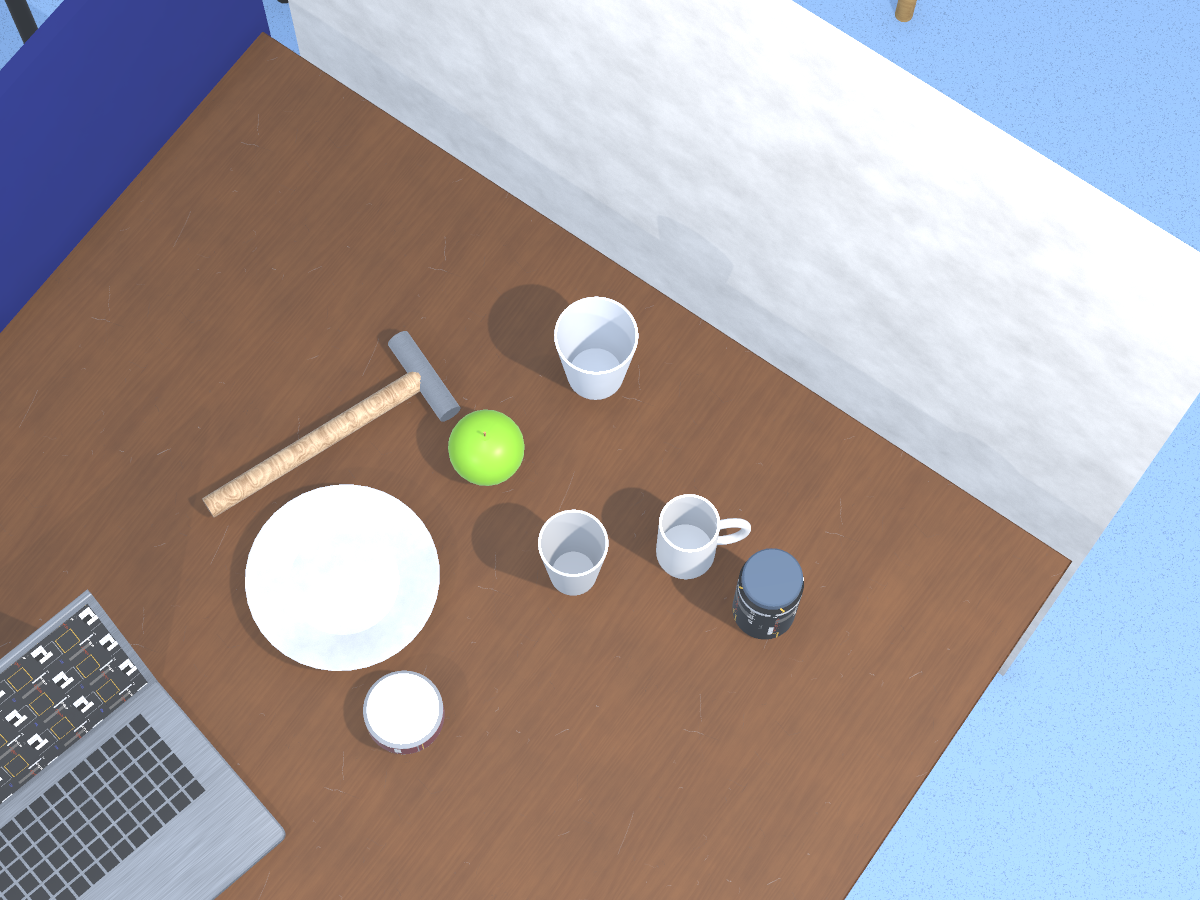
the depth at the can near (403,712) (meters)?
2.5
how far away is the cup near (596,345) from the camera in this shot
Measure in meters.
2.7
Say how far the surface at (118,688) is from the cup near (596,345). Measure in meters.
0.7
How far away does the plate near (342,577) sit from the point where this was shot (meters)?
2.6
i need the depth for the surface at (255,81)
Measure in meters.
2.8
